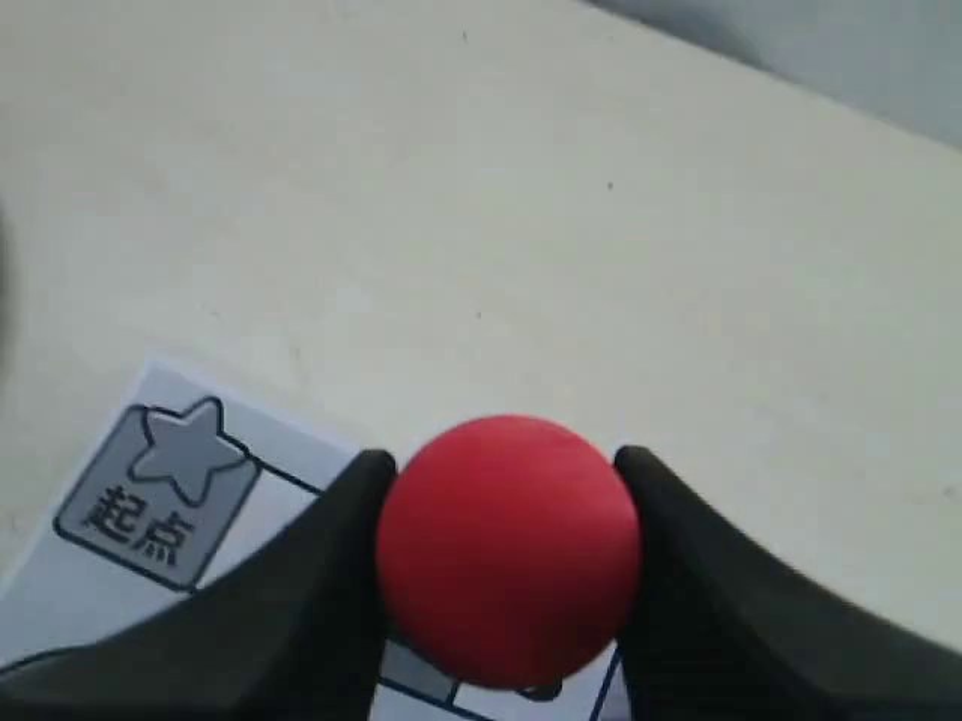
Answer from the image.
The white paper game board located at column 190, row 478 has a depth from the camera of 25.9 centimeters.
